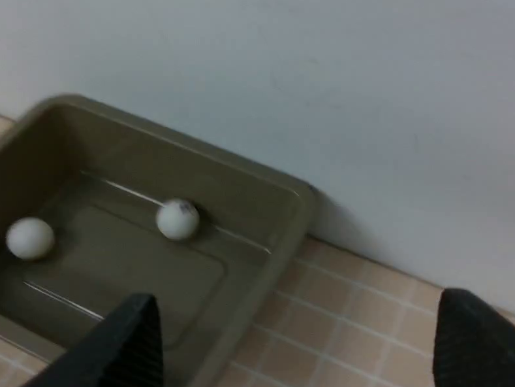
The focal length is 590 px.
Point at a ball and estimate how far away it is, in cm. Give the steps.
Position in the image: (28, 234)
Opposite edges: (6, 238), (53, 238)
Size in the image = 53 - 6 = 47 px
Physical size ≈ 4.2 cm
Depth = focal length * physical size / size in the image = 590 * 4.2 / 47 = 52.7 cm
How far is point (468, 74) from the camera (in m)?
0.368
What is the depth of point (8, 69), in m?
0.610
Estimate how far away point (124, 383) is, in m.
0.095
